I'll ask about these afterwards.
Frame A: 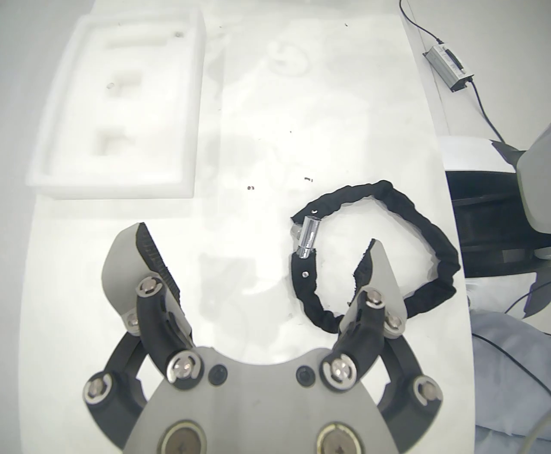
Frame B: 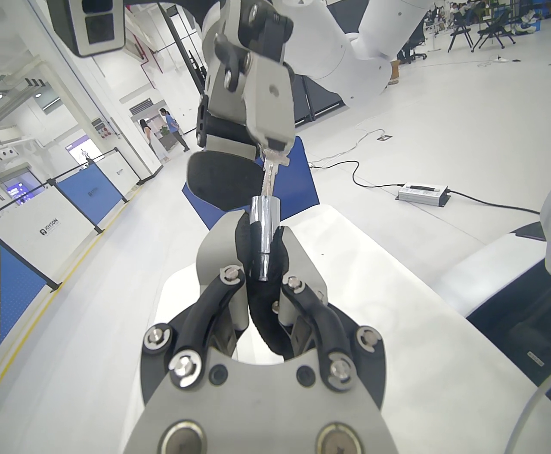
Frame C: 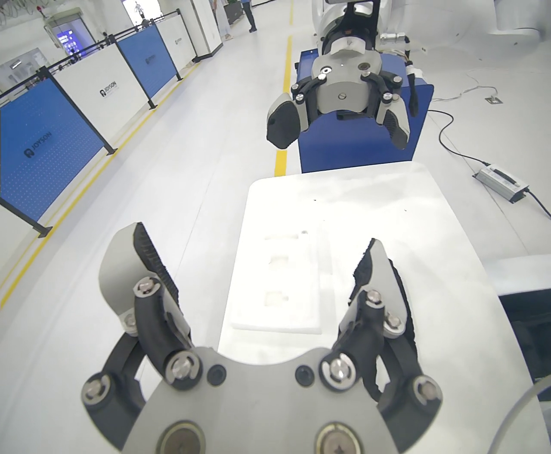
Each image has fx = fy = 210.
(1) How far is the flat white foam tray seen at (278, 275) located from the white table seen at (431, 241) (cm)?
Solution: 38.9
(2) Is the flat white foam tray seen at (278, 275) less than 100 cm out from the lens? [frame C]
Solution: yes
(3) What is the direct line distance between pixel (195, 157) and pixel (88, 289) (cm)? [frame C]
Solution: 154.8
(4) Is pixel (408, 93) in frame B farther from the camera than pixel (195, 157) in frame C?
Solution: yes
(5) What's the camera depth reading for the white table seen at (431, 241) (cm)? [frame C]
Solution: 49.4
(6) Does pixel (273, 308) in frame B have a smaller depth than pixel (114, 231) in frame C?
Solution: yes
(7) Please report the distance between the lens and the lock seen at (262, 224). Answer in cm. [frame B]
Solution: 11.7
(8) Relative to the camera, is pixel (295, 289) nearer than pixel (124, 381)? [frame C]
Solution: no
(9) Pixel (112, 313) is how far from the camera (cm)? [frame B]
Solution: 168.1
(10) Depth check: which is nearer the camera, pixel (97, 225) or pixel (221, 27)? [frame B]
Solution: pixel (221, 27)
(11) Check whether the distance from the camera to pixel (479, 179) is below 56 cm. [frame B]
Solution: no
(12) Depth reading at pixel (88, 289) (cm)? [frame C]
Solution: 142.9
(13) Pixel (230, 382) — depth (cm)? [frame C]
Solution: 5.6
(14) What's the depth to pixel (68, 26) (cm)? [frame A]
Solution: 34.3
